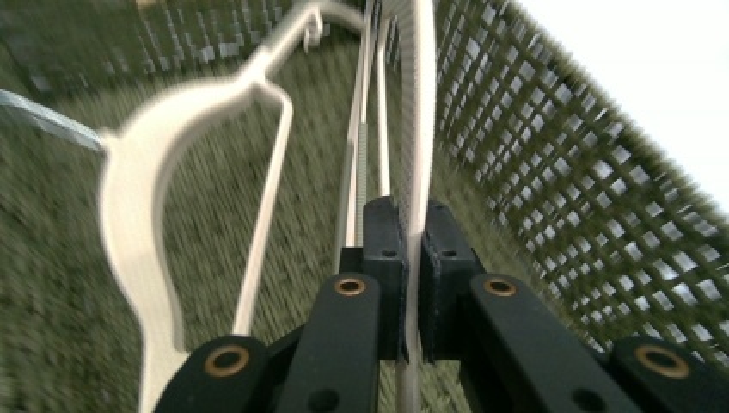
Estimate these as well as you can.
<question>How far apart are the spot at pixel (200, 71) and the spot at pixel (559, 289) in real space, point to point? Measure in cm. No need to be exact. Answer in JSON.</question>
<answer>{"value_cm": 30}</answer>
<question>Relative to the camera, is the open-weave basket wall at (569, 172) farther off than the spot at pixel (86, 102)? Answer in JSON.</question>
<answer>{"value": false}</answer>
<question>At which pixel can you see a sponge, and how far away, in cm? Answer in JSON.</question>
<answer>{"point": null, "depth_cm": null}</answer>
